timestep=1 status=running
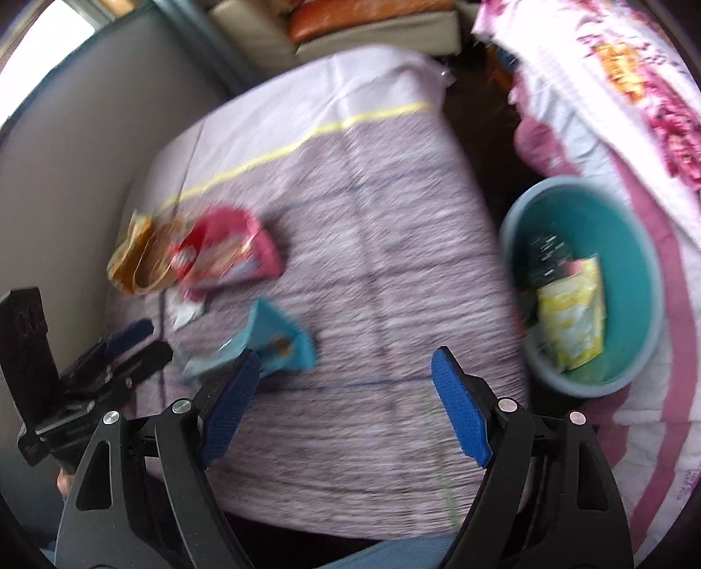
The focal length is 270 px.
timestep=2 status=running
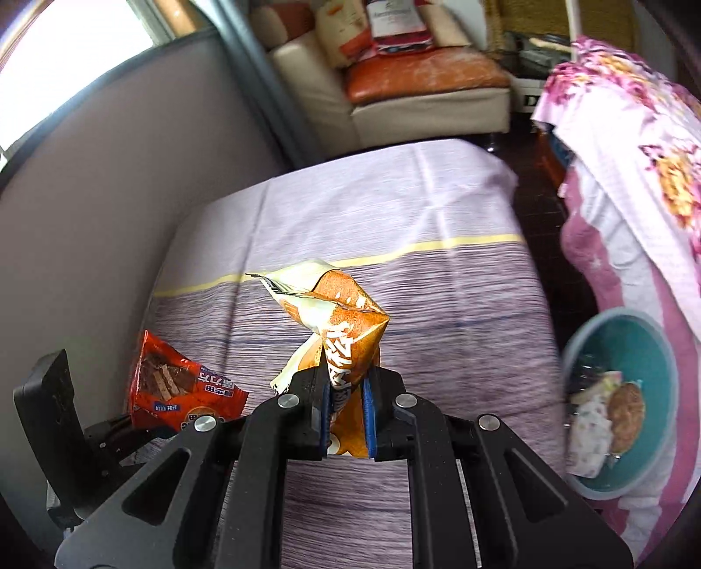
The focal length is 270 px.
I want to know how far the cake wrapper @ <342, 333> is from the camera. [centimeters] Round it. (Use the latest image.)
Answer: Somewhere near 9 centimetres.
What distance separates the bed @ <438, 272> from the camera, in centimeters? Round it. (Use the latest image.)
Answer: Around 26 centimetres.
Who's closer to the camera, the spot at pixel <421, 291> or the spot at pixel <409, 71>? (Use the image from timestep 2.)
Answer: It looks like the spot at pixel <421, 291> is nearer.
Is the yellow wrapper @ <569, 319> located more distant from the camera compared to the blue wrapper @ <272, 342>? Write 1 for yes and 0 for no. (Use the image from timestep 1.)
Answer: 1
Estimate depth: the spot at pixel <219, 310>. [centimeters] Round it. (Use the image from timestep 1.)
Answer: Looks like 24 centimetres.
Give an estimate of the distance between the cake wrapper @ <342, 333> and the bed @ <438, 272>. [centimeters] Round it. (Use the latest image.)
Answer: I'd say 19 centimetres.
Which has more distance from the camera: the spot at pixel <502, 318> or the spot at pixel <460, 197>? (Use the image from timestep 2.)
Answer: The farther one is the spot at pixel <460, 197>.
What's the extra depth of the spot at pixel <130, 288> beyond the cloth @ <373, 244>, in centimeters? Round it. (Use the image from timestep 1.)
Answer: Something like 8 centimetres.
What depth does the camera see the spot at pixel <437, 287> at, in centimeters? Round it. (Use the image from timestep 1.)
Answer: Maybe 18 centimetres.
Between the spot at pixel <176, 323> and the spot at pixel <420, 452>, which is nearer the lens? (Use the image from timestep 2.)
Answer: Looks like the spot at pixel <420, 452>.
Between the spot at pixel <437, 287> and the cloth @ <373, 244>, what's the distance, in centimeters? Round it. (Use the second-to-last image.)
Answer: ~6 centimetres
